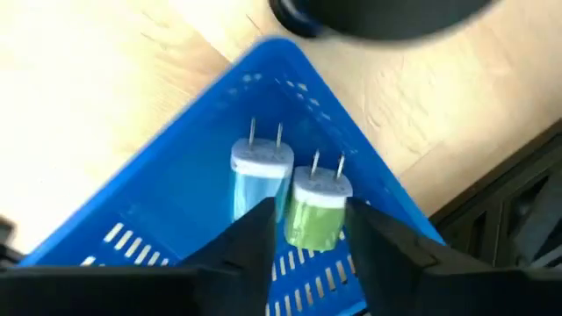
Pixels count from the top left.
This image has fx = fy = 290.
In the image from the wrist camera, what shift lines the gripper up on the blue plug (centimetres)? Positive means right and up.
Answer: [-2.2, 0.1]
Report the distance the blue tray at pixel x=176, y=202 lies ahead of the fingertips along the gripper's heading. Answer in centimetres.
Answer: 5.7
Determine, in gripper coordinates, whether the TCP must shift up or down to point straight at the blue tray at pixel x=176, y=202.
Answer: down
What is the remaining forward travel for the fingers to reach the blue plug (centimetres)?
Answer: 2.3
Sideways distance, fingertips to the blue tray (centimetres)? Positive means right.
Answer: -7.5
